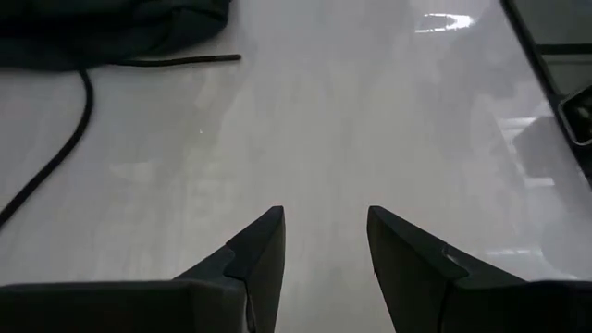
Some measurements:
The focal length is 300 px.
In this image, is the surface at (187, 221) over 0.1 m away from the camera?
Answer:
Yes
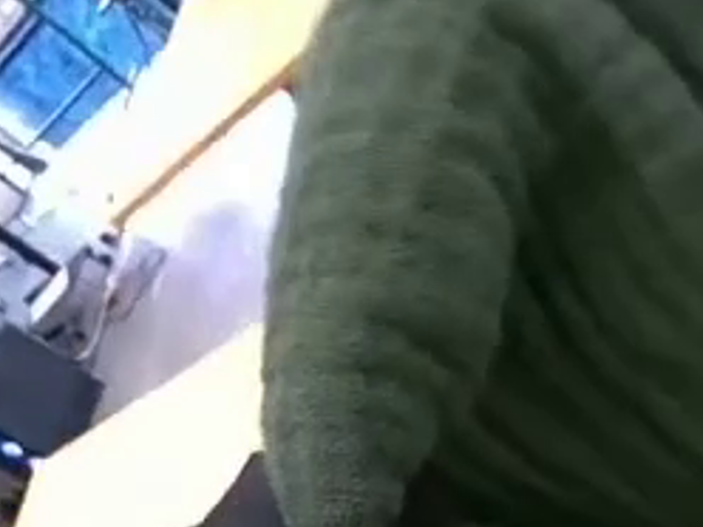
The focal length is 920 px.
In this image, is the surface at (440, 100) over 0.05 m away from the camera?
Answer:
Yes
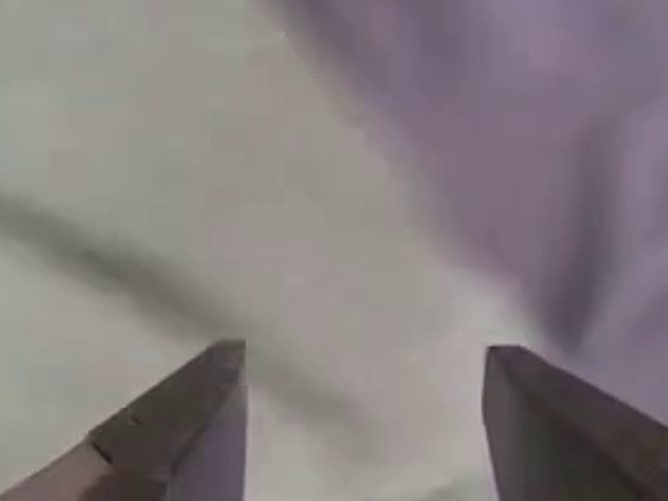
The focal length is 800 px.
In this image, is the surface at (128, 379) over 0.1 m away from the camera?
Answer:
Yes
